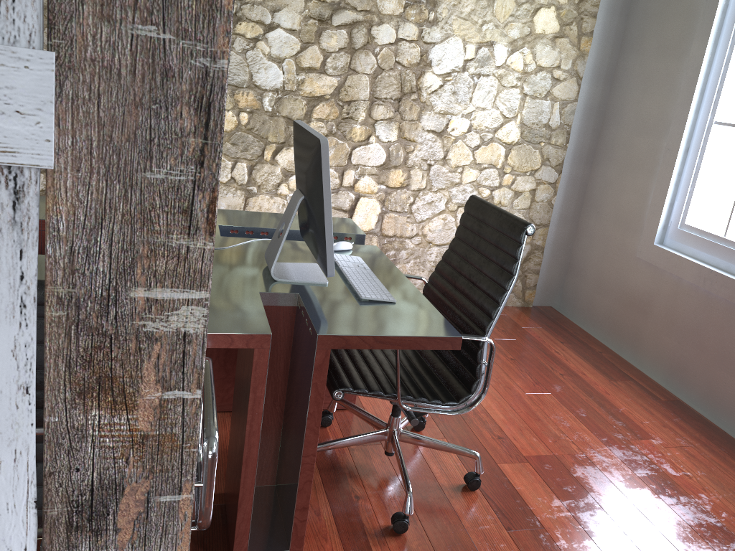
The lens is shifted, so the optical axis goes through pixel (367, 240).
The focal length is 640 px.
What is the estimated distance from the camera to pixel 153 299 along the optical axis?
0.74m

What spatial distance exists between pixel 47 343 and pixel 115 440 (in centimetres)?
15

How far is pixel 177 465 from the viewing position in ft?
2.65

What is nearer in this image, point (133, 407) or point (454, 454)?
point (133, 407)

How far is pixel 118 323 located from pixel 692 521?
2.37 m

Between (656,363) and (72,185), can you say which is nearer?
(72,185)

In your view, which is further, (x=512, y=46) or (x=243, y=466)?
(x=512, y=46)

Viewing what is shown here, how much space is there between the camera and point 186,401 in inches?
30.9

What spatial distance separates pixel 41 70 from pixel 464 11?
336cm

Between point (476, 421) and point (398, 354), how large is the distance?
1070 mm

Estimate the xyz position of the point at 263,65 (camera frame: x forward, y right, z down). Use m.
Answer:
(3.46, -0.56, -0.95)

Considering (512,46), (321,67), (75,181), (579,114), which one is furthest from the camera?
(579,114)

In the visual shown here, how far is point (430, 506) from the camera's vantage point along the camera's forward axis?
86.8 inches

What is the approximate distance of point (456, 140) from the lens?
389 cm

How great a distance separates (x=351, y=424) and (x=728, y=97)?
2.73 metres

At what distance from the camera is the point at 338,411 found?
8.92 ft

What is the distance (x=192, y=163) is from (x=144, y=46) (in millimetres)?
130

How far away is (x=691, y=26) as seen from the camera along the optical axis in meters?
3.47

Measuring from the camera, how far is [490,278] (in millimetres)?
2131

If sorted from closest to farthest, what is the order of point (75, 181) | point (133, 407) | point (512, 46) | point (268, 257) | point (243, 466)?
point (75, 181), point (133, 407), point (243, 466), point (268, 257), point (512, 46)

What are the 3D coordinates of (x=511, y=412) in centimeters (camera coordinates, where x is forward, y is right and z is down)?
(293, 66, 79)

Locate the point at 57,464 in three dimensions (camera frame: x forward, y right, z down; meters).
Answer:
(0.76, -0.37, 0.27)

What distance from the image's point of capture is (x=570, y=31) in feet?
12.7
